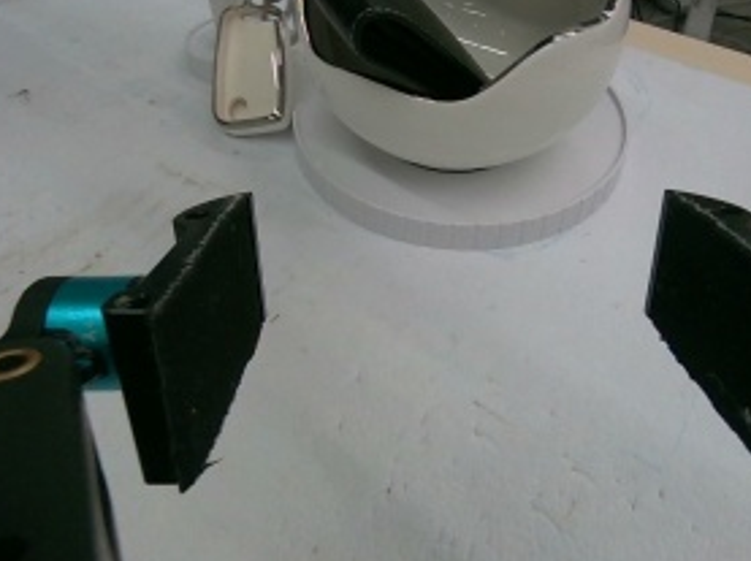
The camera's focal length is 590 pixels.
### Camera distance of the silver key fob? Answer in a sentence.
Measured from the camera, the silver key fob is 12 inches away.

